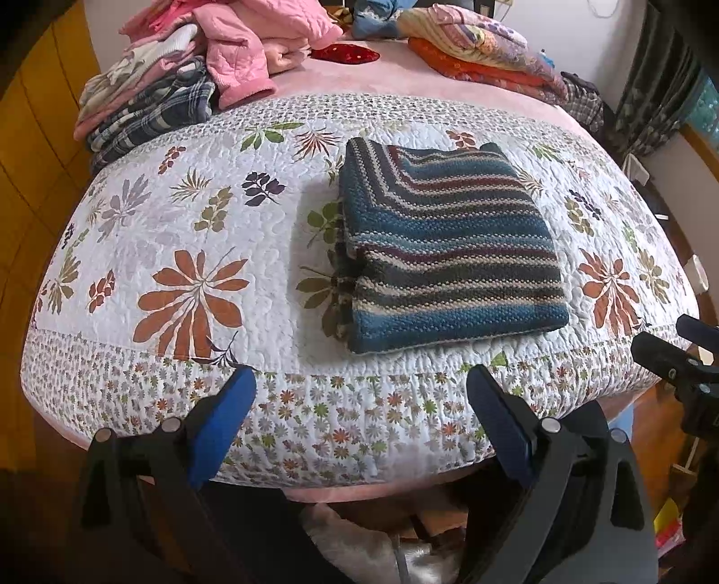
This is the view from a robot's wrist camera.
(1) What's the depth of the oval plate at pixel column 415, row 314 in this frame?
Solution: I can't spot any oval plate.
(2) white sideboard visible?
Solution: No.
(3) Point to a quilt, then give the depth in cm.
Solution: column 189, row 215, 34.6cm
